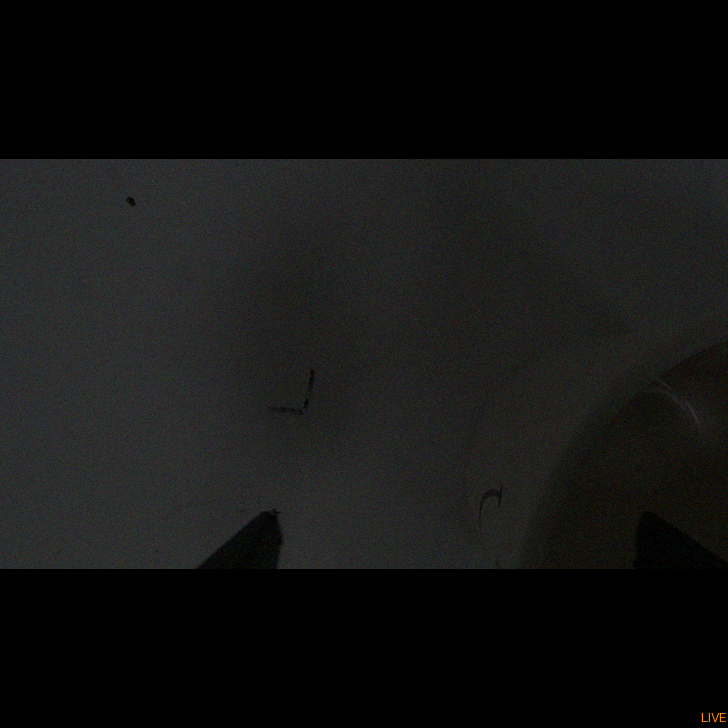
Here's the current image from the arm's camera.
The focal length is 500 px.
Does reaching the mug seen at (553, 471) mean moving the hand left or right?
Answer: right
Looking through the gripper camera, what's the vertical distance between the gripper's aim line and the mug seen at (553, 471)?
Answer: 1.7 centimeters up
